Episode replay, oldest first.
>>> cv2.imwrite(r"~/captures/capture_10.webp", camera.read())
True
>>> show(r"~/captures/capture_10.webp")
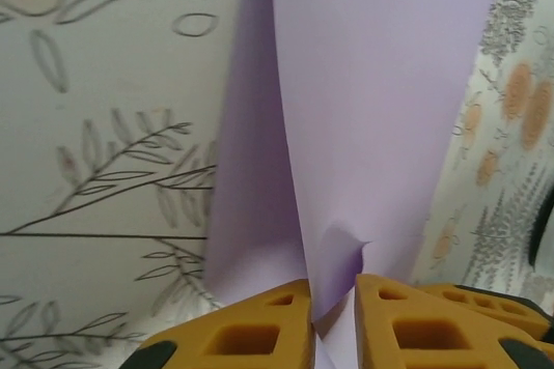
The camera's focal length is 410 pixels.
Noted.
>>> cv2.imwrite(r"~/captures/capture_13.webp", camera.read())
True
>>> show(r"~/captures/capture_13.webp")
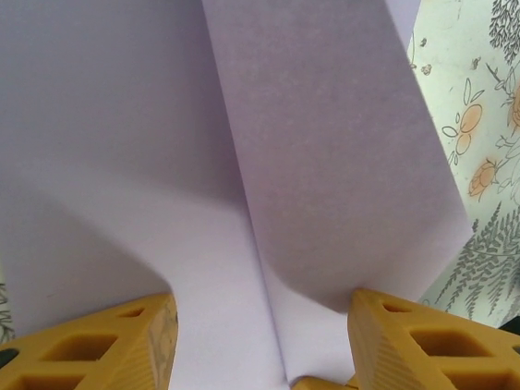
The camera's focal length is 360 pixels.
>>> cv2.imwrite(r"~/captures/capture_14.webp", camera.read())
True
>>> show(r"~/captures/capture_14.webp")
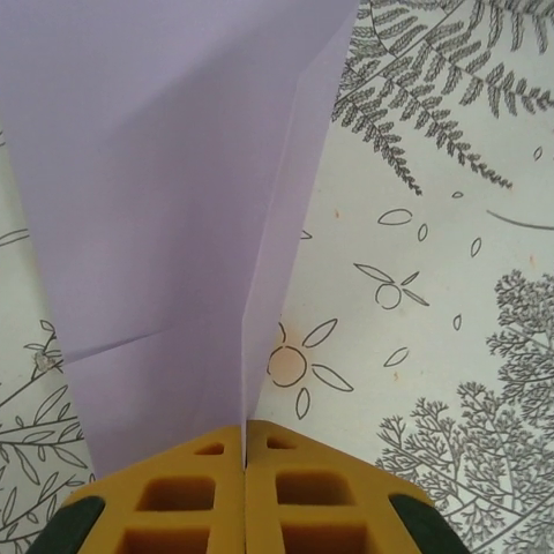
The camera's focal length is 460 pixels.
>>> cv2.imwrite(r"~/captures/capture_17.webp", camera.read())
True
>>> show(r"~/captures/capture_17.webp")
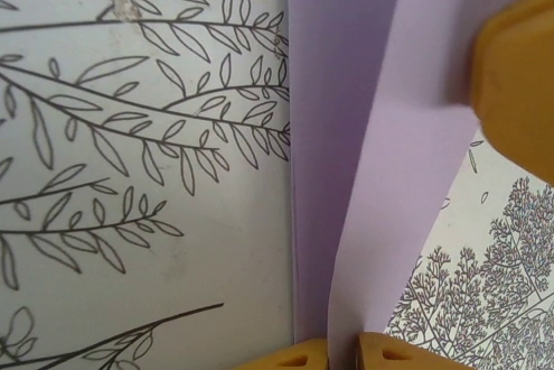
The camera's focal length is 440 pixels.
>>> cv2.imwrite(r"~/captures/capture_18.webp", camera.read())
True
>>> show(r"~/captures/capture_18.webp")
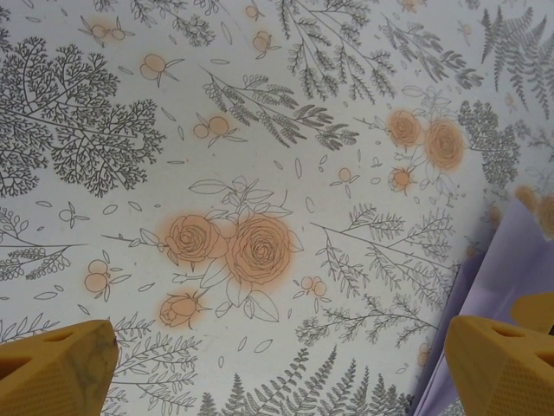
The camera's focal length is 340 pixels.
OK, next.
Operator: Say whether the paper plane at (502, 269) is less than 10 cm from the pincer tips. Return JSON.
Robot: {"value": false}
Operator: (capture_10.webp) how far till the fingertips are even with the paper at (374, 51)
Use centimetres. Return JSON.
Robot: {"value_cm": 4.5}
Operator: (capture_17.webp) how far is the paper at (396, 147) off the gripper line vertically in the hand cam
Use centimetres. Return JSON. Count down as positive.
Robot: {"down_cm": -4.4}
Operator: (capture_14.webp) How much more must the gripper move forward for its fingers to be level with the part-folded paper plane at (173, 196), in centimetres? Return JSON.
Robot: {"value_cm": 3.6}
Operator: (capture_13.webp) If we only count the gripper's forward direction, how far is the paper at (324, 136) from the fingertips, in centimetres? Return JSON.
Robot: {"value_cm": 0.5}
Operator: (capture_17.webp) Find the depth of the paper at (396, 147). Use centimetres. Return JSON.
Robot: {"value_cm": 8.2}
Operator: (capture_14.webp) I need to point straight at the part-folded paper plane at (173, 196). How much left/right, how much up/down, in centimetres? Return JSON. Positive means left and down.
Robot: {"left_cm": 1.7, "down_cm": -4.3}
